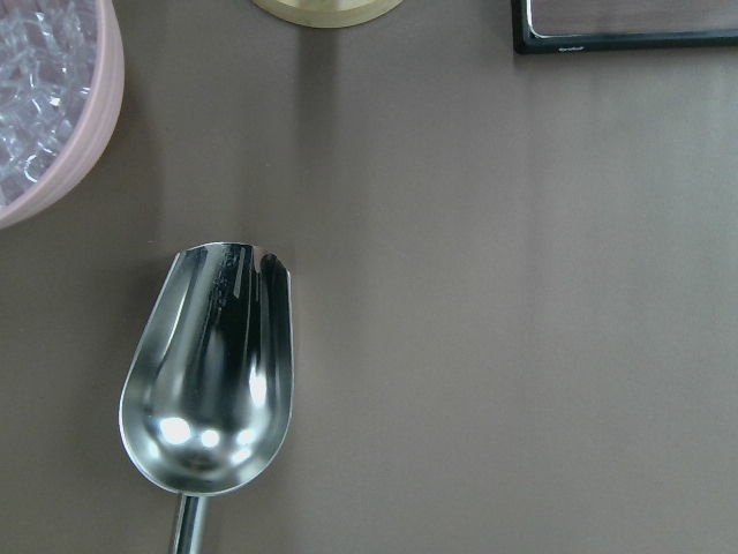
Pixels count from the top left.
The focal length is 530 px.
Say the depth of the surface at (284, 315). 33.6 cm
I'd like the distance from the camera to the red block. red block not found
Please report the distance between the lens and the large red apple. not in view
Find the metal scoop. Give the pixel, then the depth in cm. (213, 369), 32.1 cm
